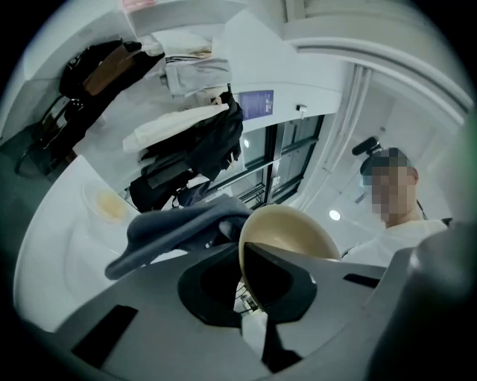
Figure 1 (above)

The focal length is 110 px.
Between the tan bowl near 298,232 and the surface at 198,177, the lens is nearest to the tan bowl near 298,232.
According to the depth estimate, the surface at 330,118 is 2.23 m from the camera.
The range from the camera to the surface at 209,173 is 0.82 m.
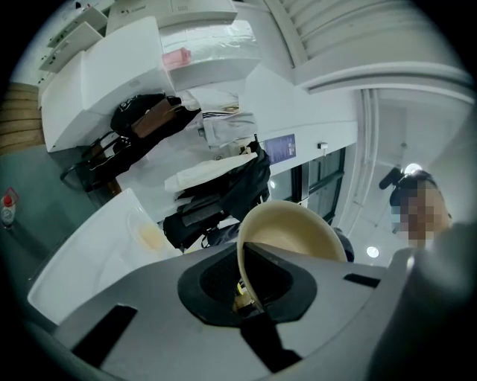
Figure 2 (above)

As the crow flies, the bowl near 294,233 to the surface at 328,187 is 3.56 m.
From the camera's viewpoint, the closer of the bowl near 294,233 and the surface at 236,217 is the bowl near 294,233.
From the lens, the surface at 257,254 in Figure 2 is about 0.08 m away.
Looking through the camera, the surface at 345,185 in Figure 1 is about 3.08 m away.
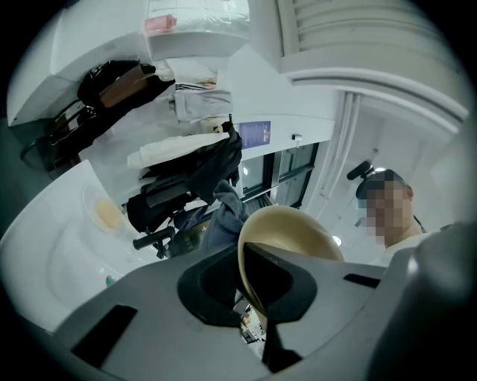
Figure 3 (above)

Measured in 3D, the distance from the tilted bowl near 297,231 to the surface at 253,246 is 0.07 m.
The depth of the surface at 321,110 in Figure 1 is 1.67 m.
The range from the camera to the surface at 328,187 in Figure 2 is 2.74 m.
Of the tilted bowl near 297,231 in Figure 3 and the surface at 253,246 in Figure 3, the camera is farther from the tilted bowl near 297,231 in Figure 3.
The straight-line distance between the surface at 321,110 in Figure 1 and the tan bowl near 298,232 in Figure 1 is 2.69 m.
